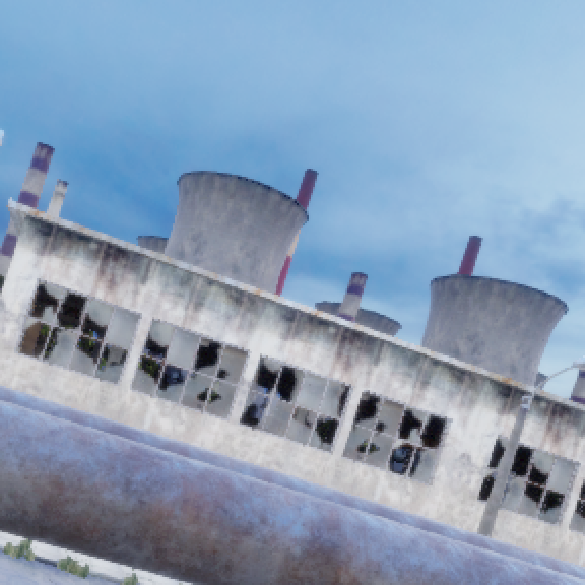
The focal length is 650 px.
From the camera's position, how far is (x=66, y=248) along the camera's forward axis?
21.2 meters

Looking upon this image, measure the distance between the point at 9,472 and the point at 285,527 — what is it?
130cm

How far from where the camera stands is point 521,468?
48.3 m

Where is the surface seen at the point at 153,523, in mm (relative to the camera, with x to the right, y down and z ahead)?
(-618, 1035, 2730)

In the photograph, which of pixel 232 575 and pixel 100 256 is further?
pixel 100 256

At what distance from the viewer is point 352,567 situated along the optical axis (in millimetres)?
3045

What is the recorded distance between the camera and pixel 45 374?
20524 mm

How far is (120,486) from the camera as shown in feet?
8.90

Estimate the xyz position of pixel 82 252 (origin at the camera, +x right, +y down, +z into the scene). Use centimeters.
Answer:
(-716, -129, 2139)

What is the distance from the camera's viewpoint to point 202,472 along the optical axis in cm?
299

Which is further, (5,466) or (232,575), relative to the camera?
(232,575)

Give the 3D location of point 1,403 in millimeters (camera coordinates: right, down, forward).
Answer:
(-1343, 510, 2760)

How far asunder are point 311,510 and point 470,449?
24136mm

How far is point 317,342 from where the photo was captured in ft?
79.1

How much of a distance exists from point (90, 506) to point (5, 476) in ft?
1.30

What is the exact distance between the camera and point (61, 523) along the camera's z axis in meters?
2.61

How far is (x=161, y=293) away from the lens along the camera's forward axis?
22223mm

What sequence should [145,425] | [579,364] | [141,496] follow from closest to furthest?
[141,496] < [579,364] < [145,425]

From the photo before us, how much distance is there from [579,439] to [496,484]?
8.17m

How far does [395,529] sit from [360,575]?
1.18ft

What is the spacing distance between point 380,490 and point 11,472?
2330 cm

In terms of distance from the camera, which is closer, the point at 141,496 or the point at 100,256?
the point at 141,496

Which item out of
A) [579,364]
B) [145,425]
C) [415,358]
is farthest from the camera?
[415,358]
